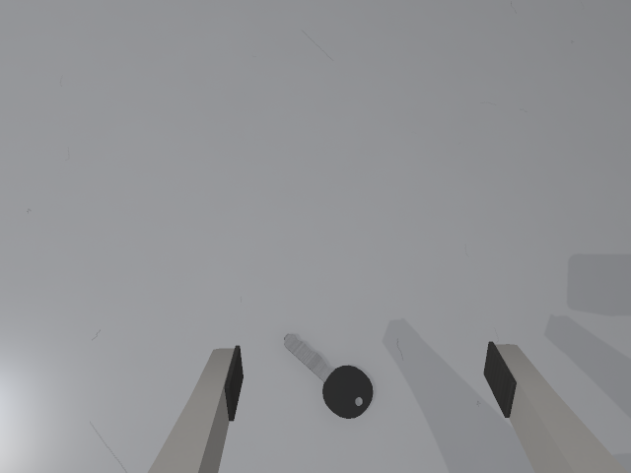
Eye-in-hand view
Which sits closer to the camera, point x=32, y=412 or point x=463, y=277, in this frame?
Point x=32, y=412
Which would the camera see as farther away: point x=57, y=105 or the key @ x=335, y=380?
Point x=57, y=105
I'd like to know the distance between point x=57, y=105 and the key @ x=335, y=380. In cm, please. Round it. Spell it out.
Twenty-one centimetres
